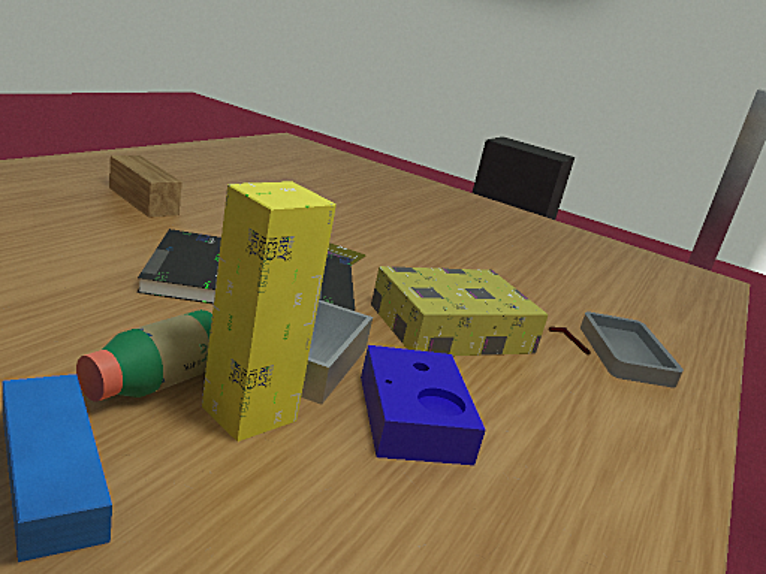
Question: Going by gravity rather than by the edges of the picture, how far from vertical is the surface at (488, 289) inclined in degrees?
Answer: 90

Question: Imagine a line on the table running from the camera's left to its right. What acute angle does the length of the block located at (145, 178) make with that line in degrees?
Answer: 46

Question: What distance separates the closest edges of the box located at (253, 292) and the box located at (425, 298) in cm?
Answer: 15

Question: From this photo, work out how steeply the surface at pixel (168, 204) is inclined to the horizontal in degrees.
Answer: 90

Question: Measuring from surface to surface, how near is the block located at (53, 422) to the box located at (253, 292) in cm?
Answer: 8

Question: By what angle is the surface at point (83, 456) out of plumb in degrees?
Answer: 90

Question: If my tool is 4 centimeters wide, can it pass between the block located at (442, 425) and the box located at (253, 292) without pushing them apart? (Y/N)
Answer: Y

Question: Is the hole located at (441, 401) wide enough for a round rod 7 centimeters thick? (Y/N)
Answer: N

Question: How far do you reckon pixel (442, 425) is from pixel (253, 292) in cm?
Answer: 15

